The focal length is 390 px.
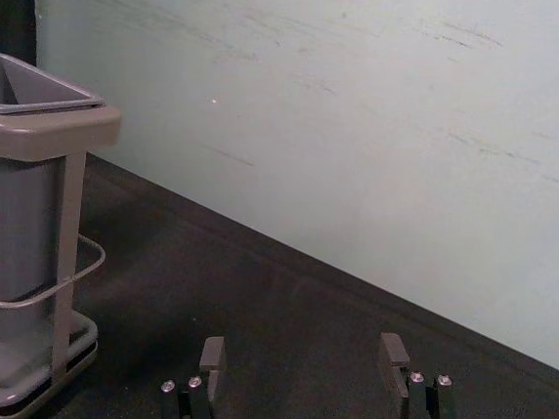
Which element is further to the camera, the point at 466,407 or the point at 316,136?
the point at 316,136

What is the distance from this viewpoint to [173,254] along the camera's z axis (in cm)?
35.9

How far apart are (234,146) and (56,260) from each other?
0.578m

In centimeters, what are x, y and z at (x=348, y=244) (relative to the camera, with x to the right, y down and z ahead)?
(13.2, 6.8, 74.4)

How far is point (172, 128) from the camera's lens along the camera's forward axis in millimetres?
770

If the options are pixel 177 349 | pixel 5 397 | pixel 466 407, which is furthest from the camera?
pixel 466 407

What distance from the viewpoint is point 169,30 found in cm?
69.8

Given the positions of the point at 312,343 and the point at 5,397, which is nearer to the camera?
the point at 5,397

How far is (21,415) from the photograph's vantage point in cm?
19.4

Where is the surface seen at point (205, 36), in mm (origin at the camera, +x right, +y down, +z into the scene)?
(-132, -310, 682)

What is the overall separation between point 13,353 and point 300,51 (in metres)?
0.586

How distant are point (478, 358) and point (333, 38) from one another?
0.502m

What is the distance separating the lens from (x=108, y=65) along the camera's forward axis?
761mm

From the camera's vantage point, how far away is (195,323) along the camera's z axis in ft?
0.968

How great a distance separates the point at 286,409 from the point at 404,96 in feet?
1.708

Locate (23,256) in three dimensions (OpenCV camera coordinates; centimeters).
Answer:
(-11.3, 2.1, 16.7)

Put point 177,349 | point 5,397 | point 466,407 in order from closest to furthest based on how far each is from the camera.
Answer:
point 5,397
point 177,349
point 466,407

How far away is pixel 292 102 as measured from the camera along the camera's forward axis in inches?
26.68

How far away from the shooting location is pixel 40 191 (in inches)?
6.24

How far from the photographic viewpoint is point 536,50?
0.548 m

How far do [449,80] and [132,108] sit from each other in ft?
1.947

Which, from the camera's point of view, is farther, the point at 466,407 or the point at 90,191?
the point at 90,191

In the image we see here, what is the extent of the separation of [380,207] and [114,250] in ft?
1.601
